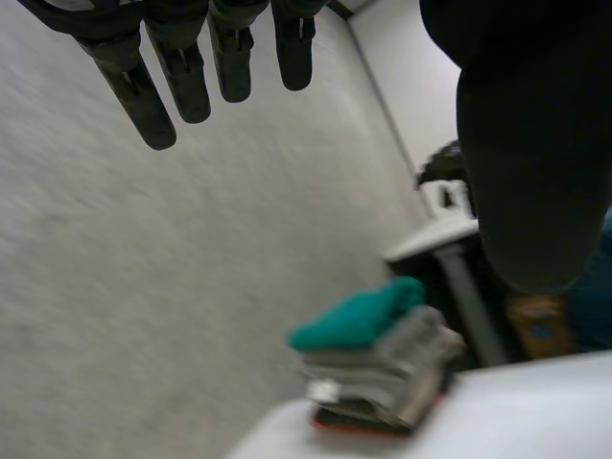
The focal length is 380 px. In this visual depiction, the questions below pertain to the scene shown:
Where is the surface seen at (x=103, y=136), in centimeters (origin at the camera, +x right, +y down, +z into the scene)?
(-44.1, -20.1, 81.5)

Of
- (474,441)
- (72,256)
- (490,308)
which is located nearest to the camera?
(474,441)

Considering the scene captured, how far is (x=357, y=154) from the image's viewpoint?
1.975 metres

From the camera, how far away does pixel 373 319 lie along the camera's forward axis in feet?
1.907

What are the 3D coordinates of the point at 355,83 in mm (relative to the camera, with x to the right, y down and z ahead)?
(310, -920, 2369)

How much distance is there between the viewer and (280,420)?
0.844 metres

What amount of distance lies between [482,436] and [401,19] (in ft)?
8.820

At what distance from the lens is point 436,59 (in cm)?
245.4

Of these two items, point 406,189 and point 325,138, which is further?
point 406,189

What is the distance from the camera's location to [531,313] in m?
1.701

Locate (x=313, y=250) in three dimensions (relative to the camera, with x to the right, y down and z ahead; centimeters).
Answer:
(2.5, 7.3, 132.2)

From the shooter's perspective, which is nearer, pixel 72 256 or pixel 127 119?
pixel 72 256

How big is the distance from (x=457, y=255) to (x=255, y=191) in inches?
38.22

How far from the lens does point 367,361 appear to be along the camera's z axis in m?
0.562

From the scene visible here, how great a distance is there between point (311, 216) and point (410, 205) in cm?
121.0

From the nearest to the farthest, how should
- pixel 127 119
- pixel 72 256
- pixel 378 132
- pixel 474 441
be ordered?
pixel 474 441
pixel 72 256
pixel 127 119
pixel 378 132

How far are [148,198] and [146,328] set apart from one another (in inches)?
11.55

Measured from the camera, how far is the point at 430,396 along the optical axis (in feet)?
1.890

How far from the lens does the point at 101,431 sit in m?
0.614

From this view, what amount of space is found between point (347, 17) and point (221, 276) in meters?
2.473

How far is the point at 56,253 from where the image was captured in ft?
2.155

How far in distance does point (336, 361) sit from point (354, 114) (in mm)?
1781

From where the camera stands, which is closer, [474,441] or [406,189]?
[474,441]
